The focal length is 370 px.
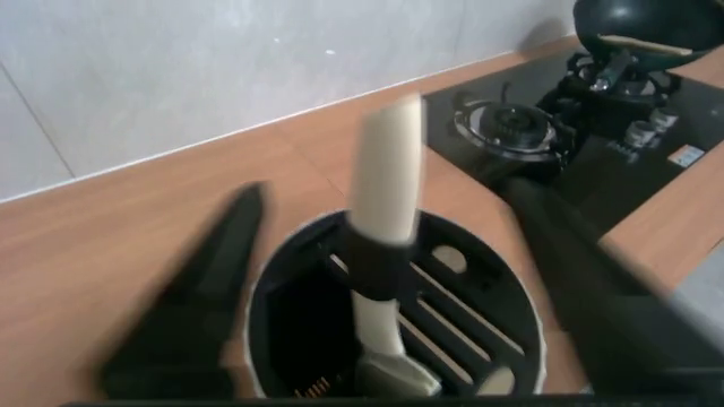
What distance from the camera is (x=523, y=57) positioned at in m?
1.010

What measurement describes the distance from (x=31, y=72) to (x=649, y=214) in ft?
2.784

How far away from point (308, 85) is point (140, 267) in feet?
1.414

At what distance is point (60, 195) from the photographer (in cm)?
51.2

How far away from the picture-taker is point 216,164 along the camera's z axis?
58.2 centimetres

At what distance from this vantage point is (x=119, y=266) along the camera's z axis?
425 millimetres

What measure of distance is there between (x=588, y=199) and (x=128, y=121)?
2.302ft

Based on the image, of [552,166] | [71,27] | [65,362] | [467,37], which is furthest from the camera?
[467,37]

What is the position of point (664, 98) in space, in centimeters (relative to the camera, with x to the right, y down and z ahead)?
(61.0, -21.7, 72.9)

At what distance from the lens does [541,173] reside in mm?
594

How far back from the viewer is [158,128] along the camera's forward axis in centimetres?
58.2

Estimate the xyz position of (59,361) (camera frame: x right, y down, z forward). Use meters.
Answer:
(-0.280, 0.144, 0.342)

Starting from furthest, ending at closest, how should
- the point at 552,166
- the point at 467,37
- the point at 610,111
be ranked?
the point at 467,37
the point at 610,111
the point at 552,166

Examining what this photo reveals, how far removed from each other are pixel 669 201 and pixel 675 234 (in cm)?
7.1

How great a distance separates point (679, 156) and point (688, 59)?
0.611 feet

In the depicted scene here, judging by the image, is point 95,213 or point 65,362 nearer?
point 65,362

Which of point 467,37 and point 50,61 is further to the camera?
point 467,37

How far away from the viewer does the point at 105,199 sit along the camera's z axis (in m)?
0.510

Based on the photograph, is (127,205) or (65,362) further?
(127,205)

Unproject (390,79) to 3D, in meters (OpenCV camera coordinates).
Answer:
(0.068, -0.280, 0.808)

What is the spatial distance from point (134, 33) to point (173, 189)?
213 mm

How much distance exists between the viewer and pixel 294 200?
52.3 cm

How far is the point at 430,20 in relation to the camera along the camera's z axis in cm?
77.7
